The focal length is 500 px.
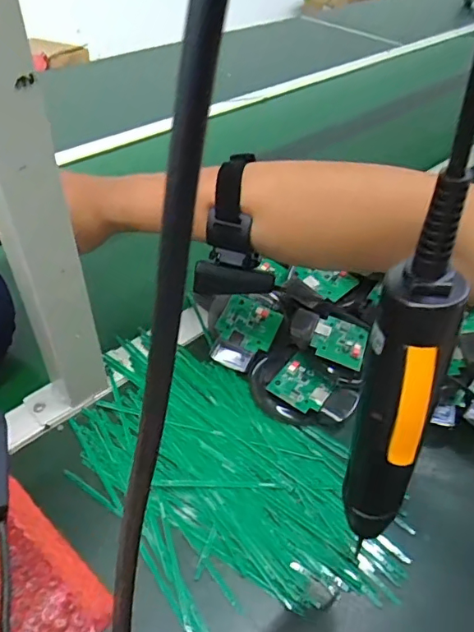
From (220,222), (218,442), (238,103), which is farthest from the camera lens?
(238,103)

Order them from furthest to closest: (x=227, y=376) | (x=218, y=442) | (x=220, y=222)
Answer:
(x=227, y=376) → (x=218, y=442) → (x=220, y=222)

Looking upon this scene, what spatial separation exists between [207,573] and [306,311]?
0.870 ft

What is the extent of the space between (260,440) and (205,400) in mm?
69

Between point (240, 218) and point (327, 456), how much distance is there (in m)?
0.221

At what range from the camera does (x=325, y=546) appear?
384mm

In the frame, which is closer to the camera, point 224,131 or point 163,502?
point 163,502

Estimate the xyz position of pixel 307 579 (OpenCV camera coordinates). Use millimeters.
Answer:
(53, 196, 367)

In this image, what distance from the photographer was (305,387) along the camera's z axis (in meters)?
0.480

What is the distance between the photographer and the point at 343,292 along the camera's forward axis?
21.43 inches

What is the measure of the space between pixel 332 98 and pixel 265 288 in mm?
982

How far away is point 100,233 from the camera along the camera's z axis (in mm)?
427

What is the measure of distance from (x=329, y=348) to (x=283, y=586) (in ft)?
0.722

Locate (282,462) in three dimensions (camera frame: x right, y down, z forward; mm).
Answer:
(39, 128, 432)

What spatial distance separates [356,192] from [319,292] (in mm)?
201

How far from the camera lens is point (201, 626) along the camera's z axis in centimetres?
34.2

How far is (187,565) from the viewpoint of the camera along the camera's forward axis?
14.56 inches

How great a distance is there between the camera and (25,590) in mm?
348

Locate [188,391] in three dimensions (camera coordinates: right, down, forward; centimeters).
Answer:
(-4.8, 7.4, 48.9)

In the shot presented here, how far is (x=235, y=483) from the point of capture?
416mm

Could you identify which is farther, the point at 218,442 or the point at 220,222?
the point at 218,442

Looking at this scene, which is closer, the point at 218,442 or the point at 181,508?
the point at 181,508

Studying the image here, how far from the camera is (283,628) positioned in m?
0.345
